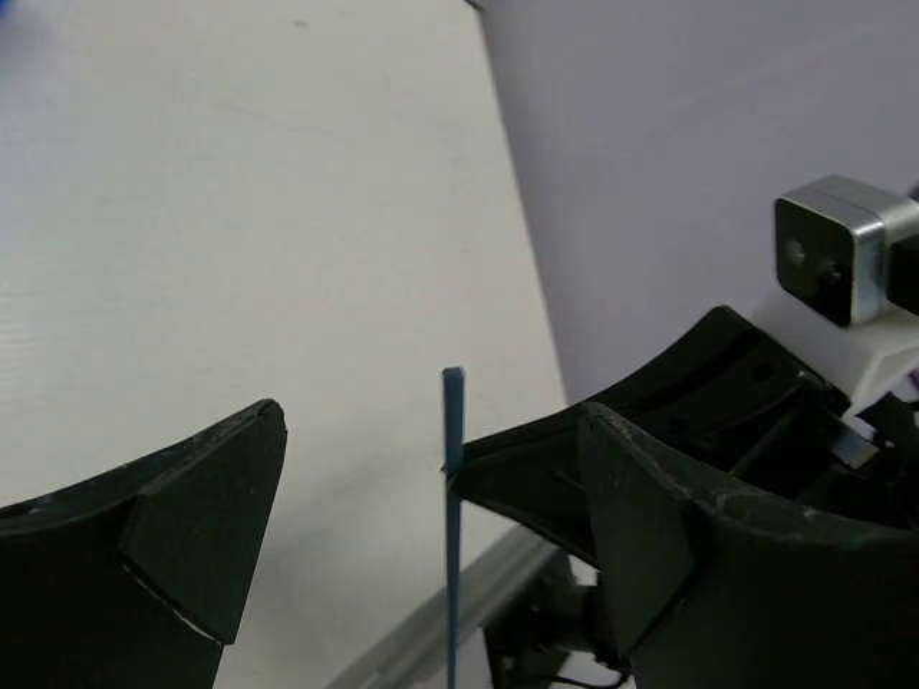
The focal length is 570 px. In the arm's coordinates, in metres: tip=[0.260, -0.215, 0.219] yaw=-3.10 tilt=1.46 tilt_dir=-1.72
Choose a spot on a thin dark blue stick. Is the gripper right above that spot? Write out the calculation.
Thin dark blue stick: pixel (454, 379)
Going straight down, the gripper lands at: (47, 495)
Offset right in the picture ≈ 0.023 m
Offset up in the picture ≈ 0.020 m
Picture right, in the arm's axes = (cos(yaw), sin(yaw)) = (cos(-3.10), sin(-3.10)) = (-0.999, -0.042)
Picture up, in the arm's axes = (-sin(yaw), cos(yaw)) = (0.042, -0.999)
Move = offset right × picture right + offset up × picture up = 0.023 × (-0.999, -0.042) + 0.020 × (0.042, -0.999) = (-0.022, -0.021) m
New position = tip + move = (0.260, -0.215) + (-0.022, -0.021) = (0.238, -0.236) m
Length of the move = √((-0.022)² + (-0.021)²) = 0.030 m
Lined up (within 0.02 m)? 0.030 ≥ 0.02, so no
